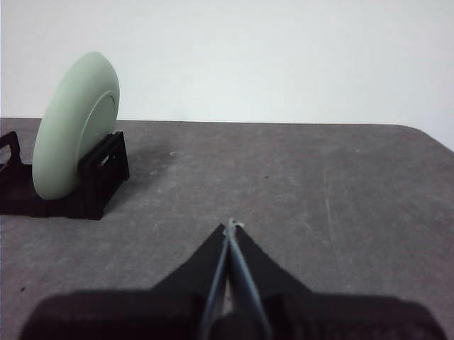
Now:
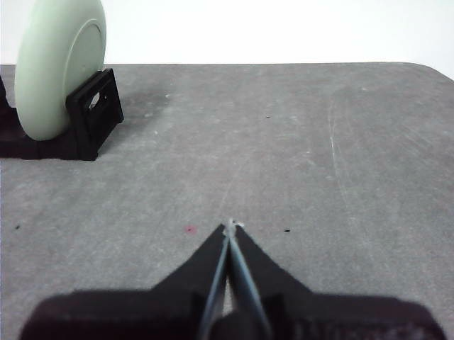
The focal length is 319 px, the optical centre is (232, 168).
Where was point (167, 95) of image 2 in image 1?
[171, 153]
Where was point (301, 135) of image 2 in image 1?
[298, 197]
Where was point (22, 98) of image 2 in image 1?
[38, 163]
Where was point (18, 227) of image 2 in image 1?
[23, 289]
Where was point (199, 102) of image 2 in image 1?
[202, 160]
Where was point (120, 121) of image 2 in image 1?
[126, 179]
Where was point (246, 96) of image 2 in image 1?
[246, 155]
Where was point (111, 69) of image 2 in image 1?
[121, 132]
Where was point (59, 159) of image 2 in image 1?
[66, 218]
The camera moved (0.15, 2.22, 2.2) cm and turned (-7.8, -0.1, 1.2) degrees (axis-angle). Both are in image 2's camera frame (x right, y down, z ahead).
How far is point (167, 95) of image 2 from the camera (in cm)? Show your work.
In image 1: (171, 153)
Lens distortion: small
Corrected for the turn = (171, 153) rotated by (7.8, 0.1, -1.2) degrees = (170, 110)
Disparity in y = 110 − 95 = 15 px
Pixels from centre = 110 − 168 = -58 px
Depth = (focal length × move down − pixels from centre × move ahead) / disparity = (319 × 2.22 − (-58) × 2.2) / 15 = (708.18 − (-127.6)) / 15 = 835.78 / 15 = 55.7 cm
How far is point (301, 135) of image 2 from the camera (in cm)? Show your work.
In image 1: (298, 197)
Lens distortion: small
Corrected for the turn = (298, 197) rotated by (7.8, 0.1, -1.2) degrees = (299, 152)
Disparity in y = 152 − 135 = 17 px
Pixels from centre = 152 − 168 = -16 px
Depth = (focal length × move down − pixels from centre × move ahead) / disparity = (319 × 2.22 − (-16) × 2.2) / 17 = (708.18 − (-35.2)) / 17 = 743.38 / 17 = 43.7 cm
